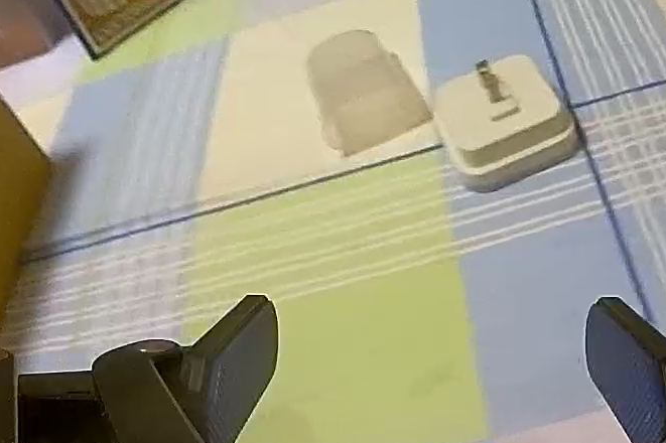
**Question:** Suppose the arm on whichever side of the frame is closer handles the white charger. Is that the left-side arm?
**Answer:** no

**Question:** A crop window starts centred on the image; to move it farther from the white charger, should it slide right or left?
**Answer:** left

